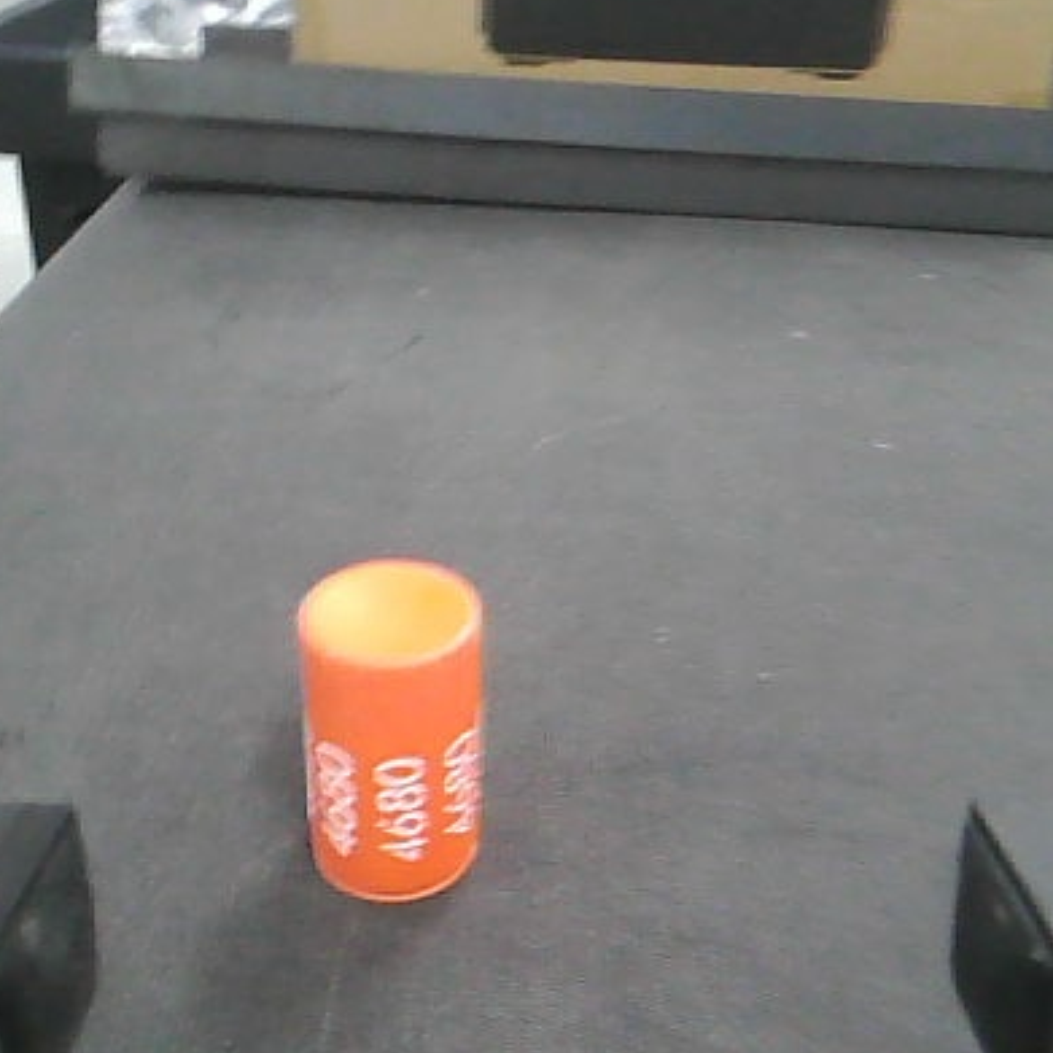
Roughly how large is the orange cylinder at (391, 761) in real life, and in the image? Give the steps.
Physical size ≈ 9.0 cm
Opposite edges: (391, 561), (391, 900)
Size in pixels = 900 − 561 = 339 px
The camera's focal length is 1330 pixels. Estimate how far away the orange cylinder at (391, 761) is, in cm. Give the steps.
Depth = focal length × physical size ÷ size in pixels = 1330 × 9.0 ÷ 339 = 35.3 cm
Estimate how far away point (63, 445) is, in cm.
56.7
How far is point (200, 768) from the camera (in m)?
0.399
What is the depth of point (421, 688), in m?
0.321
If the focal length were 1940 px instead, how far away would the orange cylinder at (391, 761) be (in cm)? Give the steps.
Depth = focal length × physical size ÷ size in pixels = 1940 × 9.0 ÷ 339 = 51.5 cm
